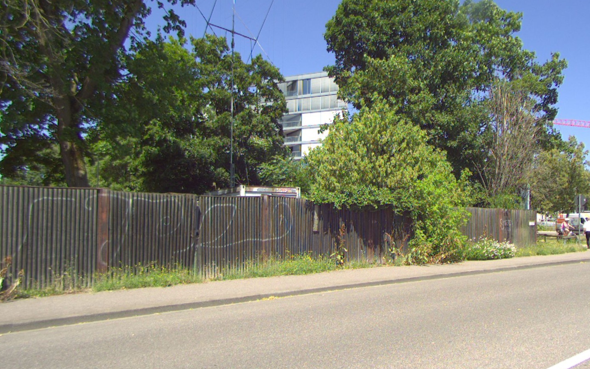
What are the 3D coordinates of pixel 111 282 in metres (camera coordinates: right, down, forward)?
(-3.81, 1.97, 8.57)

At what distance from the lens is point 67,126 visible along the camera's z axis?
15.4m

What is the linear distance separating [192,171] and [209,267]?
22.2 m

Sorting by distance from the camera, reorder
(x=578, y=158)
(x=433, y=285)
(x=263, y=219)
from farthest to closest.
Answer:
(x=578, y=158)
(x=263, y=219)
(x=433, y=285)

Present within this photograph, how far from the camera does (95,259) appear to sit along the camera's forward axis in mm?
8822

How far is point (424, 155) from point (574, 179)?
23987 mm

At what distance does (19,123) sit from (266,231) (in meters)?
9.94

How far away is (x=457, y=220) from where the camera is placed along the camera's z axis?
14301 millimetres

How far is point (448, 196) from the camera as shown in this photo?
1658cm

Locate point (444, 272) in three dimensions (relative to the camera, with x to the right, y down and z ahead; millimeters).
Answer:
(4304, 2438, 11374)

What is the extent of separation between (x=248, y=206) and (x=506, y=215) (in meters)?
13.3

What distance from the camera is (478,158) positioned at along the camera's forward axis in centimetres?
2092

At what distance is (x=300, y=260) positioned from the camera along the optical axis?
36.4ft

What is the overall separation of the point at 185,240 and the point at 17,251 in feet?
10.6

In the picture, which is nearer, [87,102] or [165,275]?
[165,275]

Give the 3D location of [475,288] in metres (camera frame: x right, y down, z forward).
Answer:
(3.99, 2.20, 8.66)

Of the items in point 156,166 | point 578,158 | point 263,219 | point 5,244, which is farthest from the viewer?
point 578,158

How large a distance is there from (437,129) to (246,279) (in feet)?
50.7

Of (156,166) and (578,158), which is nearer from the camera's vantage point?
(156,166)

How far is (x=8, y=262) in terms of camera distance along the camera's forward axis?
7.97 metres

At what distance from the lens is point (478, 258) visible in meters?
14.4

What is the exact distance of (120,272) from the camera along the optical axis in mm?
8806

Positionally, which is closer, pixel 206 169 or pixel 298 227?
pixel 298 227
